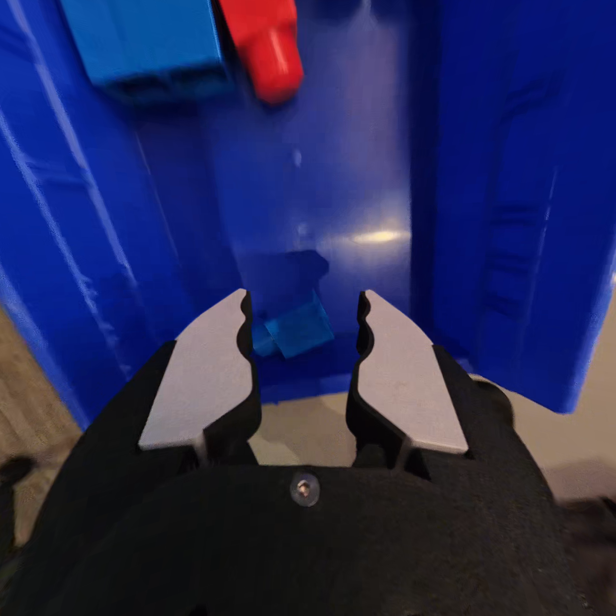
Prompt: Looking at this photo, is the surface at column 490, row 561 or the surface at column 288, row 140 farther from where the picture was taken?
Options: the surface at column 288, row 140 | the surface at column 490, row 561
Response: the surface at column 288, row 140

Prompt: Tell me the distance from the viewpoint to the surface at column 205, row 434.
Options: 13.2 centimetres | 28.0 centimetres | 6.2 centimetres | 59.5 centimetres
Response: 6.2 centimetres

Prompt: Depth of the surface at column 412, row 343 from the viewer?
Options: 16.2 centimetres | 9.3 centimetres | 28.2 centimetres
Response: 9.3 centimetres

Prompt: I need the actual distance from the surface at column 482, row 219 to the surface at column 490, row 561, not the on-screen one.
Options: 14.9 centimetres | 25.9 centimetres
Response: 14.9 centimetres

Prompt: How far are the surface at column 488, row 590 and the surface at column 288, row 140 from each other?
Options: 42.6 centimetres | 19.5 centimetres
Response: 19.5 centimetres

Prompt: What's the range from the camera to the surface at column 482, row 219?
Options: 21.0 centimetres | 31.2 centimetres | 14.1 centimetres
Response: 14.1 centimetres

Prompt: What's the distance to the surface at column 488, row 590 from the camera position?
Options: 2.3 centimetres | 3.9 centimetres | 0.8 centimetres | 1.4 centimetres
Response: 3.9 centimetres

